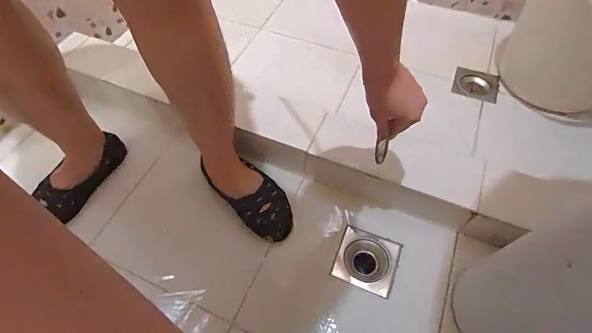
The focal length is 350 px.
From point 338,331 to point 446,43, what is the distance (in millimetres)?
745

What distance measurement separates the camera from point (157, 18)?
0.43 meters

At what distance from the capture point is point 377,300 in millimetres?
584

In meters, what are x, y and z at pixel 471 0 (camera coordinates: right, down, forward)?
(0.471, -0.446, 0.958)

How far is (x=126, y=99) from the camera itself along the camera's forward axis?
752mm

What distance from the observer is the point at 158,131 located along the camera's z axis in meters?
0.77

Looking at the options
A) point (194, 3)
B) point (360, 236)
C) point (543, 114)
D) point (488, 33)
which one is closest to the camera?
point (194, 3)

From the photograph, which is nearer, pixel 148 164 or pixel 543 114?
pixel 148 164

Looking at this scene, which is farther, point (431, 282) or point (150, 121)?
point (150, 121)

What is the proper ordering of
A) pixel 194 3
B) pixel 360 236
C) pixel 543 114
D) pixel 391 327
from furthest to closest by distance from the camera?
pixel 543 114, pixel 360 236, pixel 391 327, pixel 194 3

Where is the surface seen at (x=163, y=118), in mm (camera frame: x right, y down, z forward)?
(-291, -105, 771)

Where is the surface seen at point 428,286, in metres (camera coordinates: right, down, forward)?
(0.221, 0.201, 0.601)

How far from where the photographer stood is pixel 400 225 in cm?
65.8

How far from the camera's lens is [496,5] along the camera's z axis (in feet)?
3.04

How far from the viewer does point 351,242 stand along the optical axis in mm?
645

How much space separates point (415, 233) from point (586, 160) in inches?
16.29

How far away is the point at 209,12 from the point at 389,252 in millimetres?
482

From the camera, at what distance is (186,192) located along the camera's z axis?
748 millimetres

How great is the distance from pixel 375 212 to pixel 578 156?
454mm

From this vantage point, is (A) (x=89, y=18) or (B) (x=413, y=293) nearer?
(B) (x=413, y=293)

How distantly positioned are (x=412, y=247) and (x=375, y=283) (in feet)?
0.32

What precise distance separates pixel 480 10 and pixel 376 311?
836 millimetres

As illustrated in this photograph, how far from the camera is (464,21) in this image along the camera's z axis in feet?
3.15
